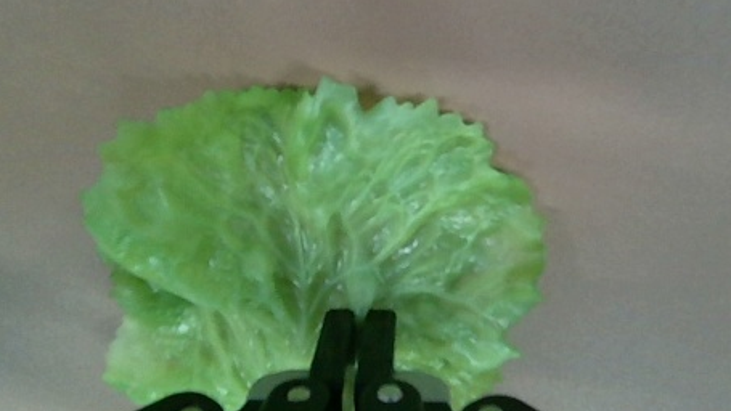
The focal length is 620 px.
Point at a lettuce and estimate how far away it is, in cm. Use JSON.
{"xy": [259, 209], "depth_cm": 14.9}
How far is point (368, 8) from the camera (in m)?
0.14
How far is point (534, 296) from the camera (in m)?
0.15
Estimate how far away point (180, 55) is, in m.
0.14
